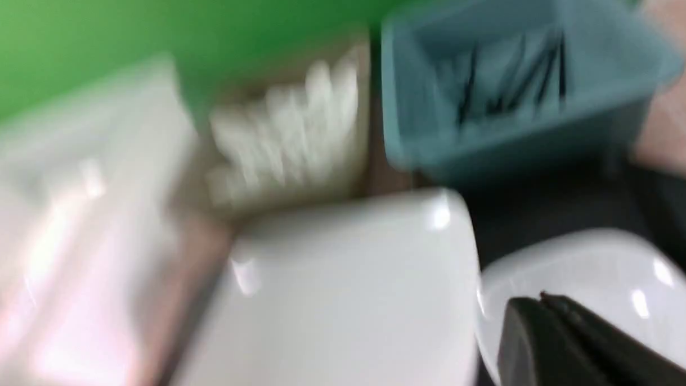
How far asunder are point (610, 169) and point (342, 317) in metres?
0.228

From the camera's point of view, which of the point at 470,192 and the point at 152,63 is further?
the point at 152,63

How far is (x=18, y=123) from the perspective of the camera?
73.4 centimetres

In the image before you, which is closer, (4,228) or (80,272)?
(80,272)

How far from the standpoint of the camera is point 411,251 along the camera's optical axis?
40.2 cm

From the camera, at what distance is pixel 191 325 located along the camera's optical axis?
1.450ft

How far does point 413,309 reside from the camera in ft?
1.207

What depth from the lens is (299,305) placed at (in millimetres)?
414

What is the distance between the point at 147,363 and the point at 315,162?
224 millimetres

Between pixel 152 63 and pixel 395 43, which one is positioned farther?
pixel 152 63

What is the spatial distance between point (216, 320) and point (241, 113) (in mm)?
235

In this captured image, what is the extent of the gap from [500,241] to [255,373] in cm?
21.0

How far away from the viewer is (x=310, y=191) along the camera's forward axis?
478mm

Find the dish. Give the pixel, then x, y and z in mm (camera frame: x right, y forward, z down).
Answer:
[589, 265], at (164, 338, 49)

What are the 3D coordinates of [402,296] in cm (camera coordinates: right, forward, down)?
(4.4, 38.0, 7.8)

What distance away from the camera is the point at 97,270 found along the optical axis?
46.2 cm

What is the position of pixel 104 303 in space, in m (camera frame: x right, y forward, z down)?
(-0.209, 0.454, 0.097)

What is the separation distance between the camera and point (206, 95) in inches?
24.70
